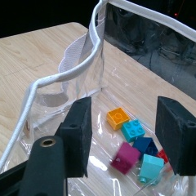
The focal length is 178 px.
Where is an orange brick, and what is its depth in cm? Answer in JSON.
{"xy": [118, 118], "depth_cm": 32.6}
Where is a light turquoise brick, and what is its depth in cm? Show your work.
Pixel: (150, 167)
Edges: (148, 180), (154, 156)
Size in the image = sqrt((154 - 148)**2 + (180 - 156)**2) = 25 px
Actual size ~ 3.8 cm
Distance = focal length * actual size / size in the image = 178 * 3.8 / 25 = 27.1 cm
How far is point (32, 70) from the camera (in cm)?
40.9
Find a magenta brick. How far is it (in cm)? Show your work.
Pixel: (126, 157)
Edges: (118, 170), (133, 147)
Size in the image = sqrt((133 - 118)**2 + (170 - 147)**2) = 27 px
Actual size ~ 4.3 cm
Distance = focal length * actual size / size in the image = 178 * 4.3 / 27 = 28.3 cm
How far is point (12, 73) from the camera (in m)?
0.39
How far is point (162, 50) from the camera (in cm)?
25.1
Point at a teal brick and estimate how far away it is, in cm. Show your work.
Pixel: (132, 131)
Edges: (123, 135), (141, 125)
Size in the image = sqrt((141 - 123)**2 + (135 - 125)**2) = 21 px
Actual size ~ 3.7 cm
Distance = focal length * actual size / size in the image = 178 * 3.7 / 21 = 31.4 cm
